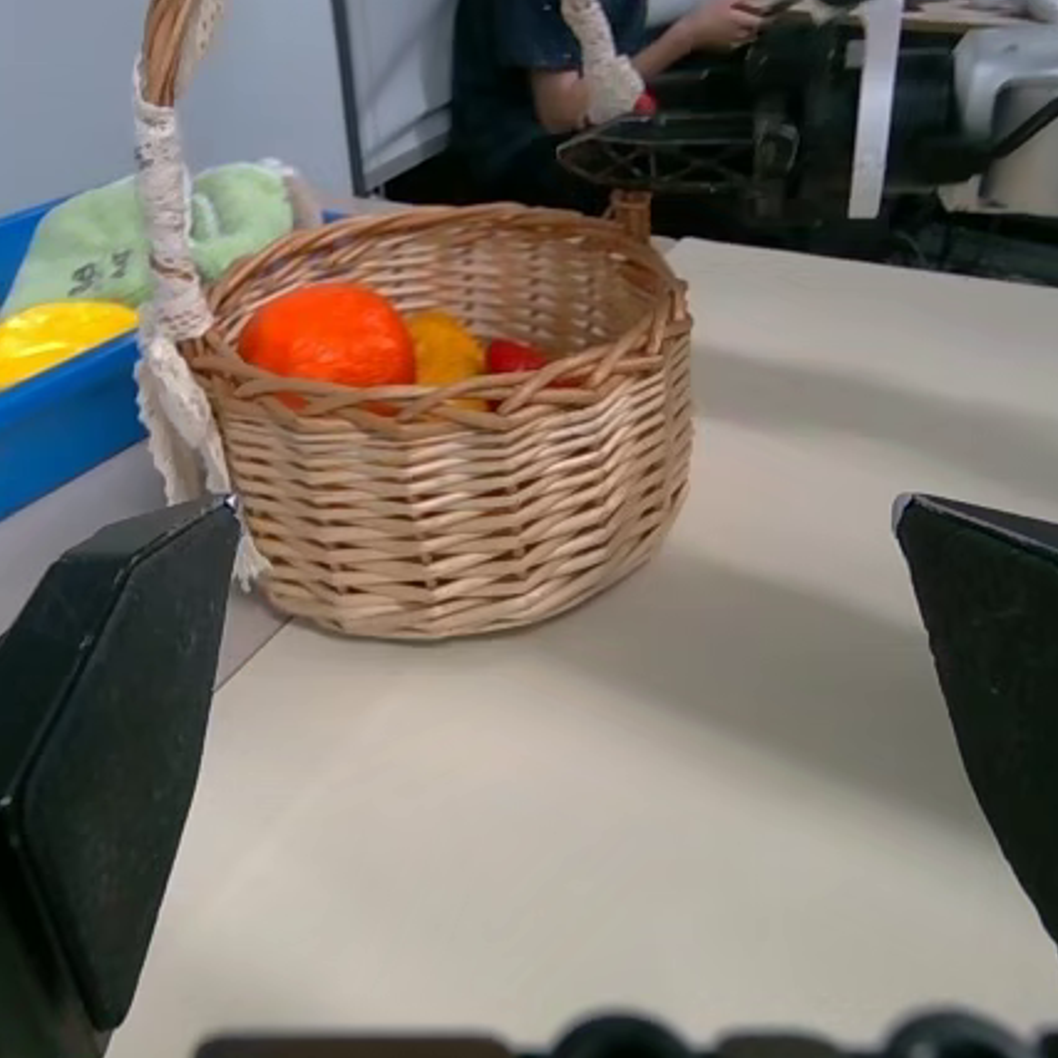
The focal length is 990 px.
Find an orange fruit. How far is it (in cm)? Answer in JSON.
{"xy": [339, 334], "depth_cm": 37.4}
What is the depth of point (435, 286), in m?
0.484
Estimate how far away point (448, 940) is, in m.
0.271
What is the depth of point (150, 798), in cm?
7.6
